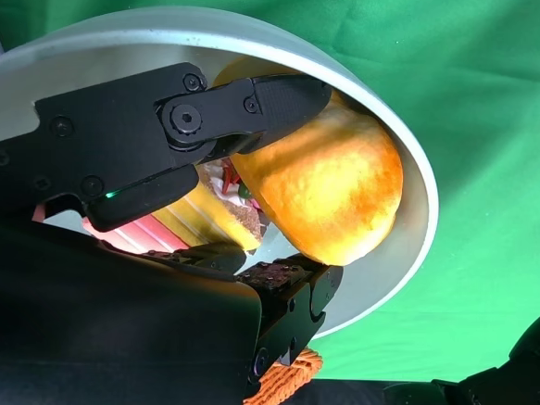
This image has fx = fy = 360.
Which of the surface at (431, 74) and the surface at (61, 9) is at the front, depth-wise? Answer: The surface at (61, 9).
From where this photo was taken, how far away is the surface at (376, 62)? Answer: 19.0 centimetres.
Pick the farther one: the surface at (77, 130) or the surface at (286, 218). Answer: The surface at (286, 218).
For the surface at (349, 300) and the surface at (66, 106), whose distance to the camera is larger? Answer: The surface at (349, 300).
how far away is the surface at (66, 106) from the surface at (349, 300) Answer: 17.3 centimetres.
